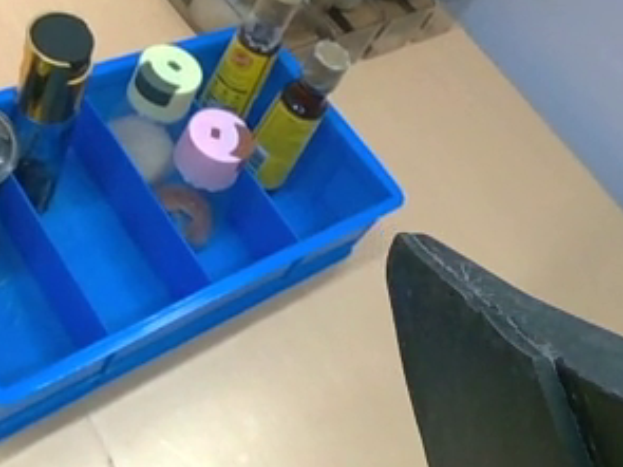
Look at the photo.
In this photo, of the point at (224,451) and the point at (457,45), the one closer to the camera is the point at (224,451).
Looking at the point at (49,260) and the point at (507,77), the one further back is the point at (507,77).
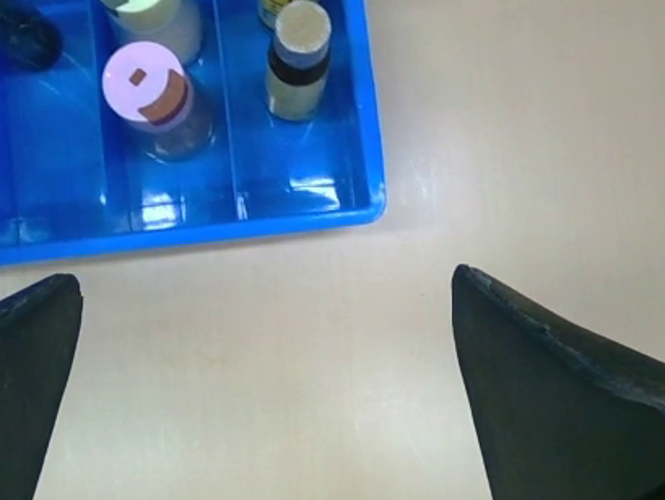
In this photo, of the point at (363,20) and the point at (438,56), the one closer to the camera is the point at (363,20).
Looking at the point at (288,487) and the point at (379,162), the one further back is the point at (288,487).
